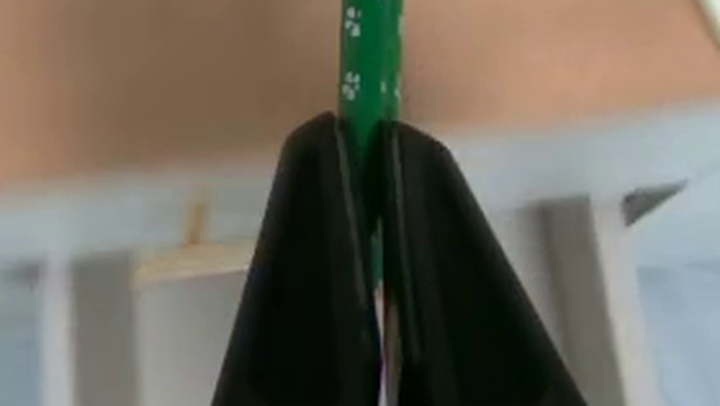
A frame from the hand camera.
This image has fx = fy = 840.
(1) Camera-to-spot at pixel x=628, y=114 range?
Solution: The depth is 24.8 cm.
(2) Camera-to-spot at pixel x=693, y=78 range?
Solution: The depth is 24.6 cm.
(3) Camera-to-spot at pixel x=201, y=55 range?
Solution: The depth is 25.5 cm.
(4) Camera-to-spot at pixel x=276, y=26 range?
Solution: The depth is 25.6 cm.
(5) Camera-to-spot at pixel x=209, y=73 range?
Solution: The depth is 25.4 cm.
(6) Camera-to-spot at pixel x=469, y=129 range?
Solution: The depth is 24.8 cm.
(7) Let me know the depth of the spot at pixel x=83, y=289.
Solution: The spot at pixel x=83, y=289 sits about 52.4 cm away.
